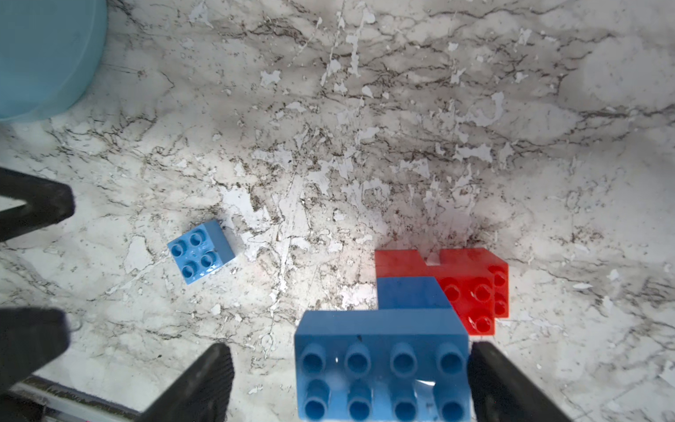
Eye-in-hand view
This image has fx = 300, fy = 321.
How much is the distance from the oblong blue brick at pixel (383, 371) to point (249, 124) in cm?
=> about 18.1 cm
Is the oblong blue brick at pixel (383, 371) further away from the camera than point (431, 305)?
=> no
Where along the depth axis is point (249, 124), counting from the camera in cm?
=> about 22.1 cm
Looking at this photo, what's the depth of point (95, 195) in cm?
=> about 24.1 cm
